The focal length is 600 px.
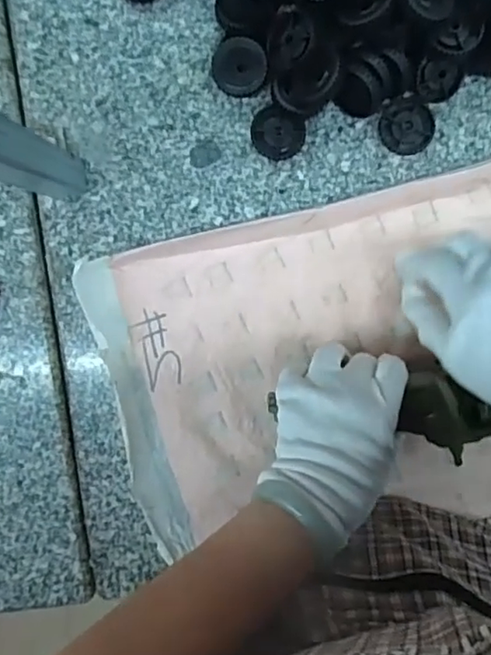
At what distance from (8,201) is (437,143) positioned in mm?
363

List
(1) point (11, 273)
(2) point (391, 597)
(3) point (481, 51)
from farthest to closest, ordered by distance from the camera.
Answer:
(1) point (11, 273)
(3) point (481, 51)
(2) point (391, 597)

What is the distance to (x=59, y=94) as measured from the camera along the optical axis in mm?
501

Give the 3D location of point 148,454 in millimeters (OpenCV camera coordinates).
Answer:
(-83, 109, 517)

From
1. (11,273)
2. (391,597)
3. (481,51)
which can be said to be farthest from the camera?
(11,273)

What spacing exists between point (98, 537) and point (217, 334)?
210 mm

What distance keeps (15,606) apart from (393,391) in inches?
15.26

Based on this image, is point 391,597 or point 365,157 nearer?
point 391,597

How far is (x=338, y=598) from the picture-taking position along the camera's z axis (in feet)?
1.237

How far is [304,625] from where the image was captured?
14.04 inches

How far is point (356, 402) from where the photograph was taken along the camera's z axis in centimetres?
40.6

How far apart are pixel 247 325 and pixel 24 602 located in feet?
1.033

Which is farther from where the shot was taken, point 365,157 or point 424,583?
point 365,157

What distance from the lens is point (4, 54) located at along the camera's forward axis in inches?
19.67

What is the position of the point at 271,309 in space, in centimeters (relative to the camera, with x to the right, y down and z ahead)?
(2.2, -1.5, 50.5)

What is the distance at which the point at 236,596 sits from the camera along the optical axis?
0.343 m

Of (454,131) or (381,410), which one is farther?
(454,131)

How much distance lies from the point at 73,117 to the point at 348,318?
286 mm

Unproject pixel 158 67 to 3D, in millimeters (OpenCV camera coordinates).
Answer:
(-72, -216, 494)

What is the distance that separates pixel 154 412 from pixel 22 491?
0.445 ft

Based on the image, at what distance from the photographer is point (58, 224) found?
1.677 feet

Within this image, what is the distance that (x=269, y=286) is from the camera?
1.651 feet

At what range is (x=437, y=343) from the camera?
0.416 m
